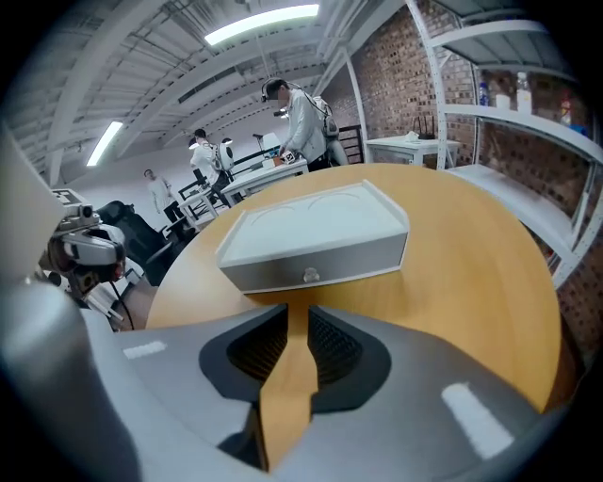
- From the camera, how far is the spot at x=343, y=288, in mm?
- Depth: 175 millimeters.
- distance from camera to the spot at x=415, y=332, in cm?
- 5.5 centimeters or so.
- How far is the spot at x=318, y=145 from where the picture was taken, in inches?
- Approximately 35.8 inches.
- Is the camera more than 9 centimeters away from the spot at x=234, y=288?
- Yep.
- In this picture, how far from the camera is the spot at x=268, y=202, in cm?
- I'd estimate 47.1 centimeters.
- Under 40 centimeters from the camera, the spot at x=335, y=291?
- Yep.
